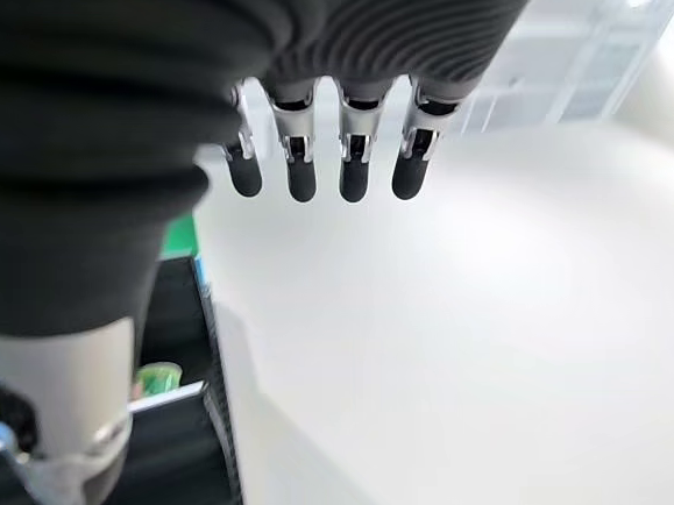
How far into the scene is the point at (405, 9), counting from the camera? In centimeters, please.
The point at (405, 9) is at a depth of 6.8 cm.
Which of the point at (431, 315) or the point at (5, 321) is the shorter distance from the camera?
Measured from the camera, the closer of the point at (431, 315) and the point at (5, 321) is the point at (5, 321).
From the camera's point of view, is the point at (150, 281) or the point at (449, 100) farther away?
Ranking the point at (449, 100) and the point at (150, 281) by depth, the farther comes out as the point at (449, 100).
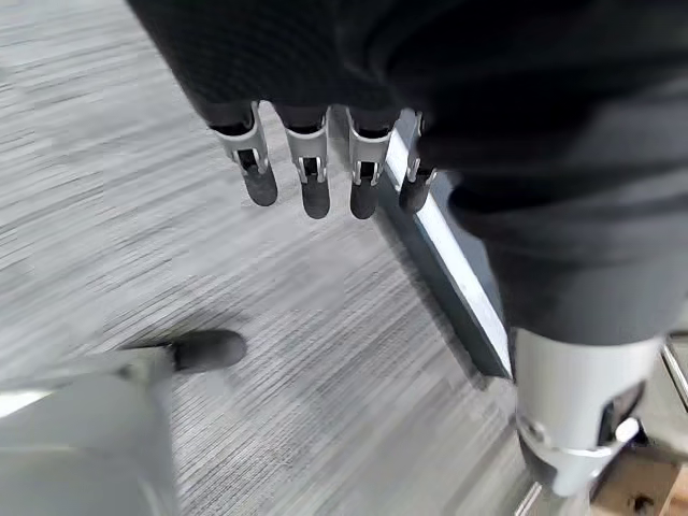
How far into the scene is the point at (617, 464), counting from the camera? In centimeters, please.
The point at (617, 464) is at a depth of 81.9 cm.
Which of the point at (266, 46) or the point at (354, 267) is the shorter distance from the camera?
Measured from the camera, the closer of the point at (266, 46) and the point at (354, 267) is the point at (266, 46).
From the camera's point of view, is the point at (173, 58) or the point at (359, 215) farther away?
Ranking the point at (359, 215) and the point at (173, 58) by depth, the farther comes out as the point at (359, 215).
